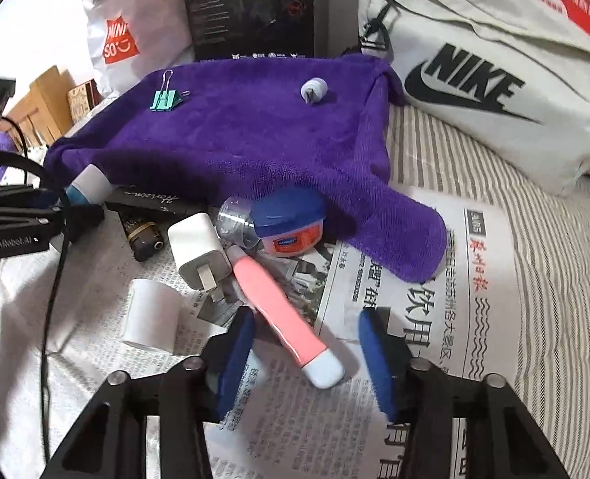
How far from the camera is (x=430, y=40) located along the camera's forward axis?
0.169m

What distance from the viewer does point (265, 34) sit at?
0.300 m

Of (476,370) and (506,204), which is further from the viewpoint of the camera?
(506,204)

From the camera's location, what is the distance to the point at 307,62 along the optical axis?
0.837 ft

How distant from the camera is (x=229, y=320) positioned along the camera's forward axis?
0.415 ft

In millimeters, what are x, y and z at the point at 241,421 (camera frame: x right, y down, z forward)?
(-24, 79, 94)

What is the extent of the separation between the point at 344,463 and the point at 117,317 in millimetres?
144

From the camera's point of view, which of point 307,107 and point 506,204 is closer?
point 506,204

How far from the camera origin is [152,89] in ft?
0.972

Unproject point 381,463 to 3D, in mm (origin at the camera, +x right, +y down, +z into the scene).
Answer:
(35, 93, 75)

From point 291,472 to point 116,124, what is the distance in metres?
0.382

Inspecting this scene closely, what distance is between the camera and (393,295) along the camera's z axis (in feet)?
0.420

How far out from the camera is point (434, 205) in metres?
0.156

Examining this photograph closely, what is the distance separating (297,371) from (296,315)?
0.027 m

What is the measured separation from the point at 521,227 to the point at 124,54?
557mm

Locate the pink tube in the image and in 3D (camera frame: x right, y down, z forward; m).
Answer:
(278,311), at (-0.008, 0.033, 0.117)

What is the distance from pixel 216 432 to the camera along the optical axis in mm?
89

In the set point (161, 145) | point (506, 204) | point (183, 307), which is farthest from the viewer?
point (161, 145)
